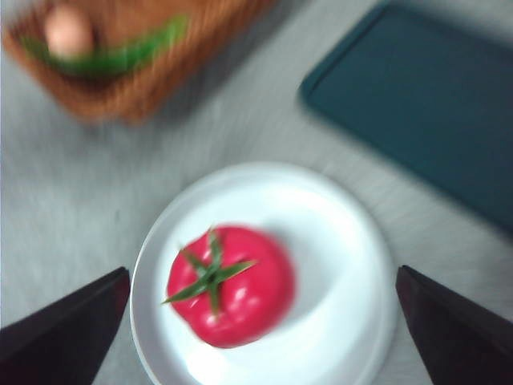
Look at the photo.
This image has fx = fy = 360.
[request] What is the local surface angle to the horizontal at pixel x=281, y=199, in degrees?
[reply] 8°.
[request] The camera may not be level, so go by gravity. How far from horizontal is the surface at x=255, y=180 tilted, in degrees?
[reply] 40°.
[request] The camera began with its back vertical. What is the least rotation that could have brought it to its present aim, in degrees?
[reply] 64°.
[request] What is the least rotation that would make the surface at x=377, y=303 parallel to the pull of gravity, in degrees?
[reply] 59°.
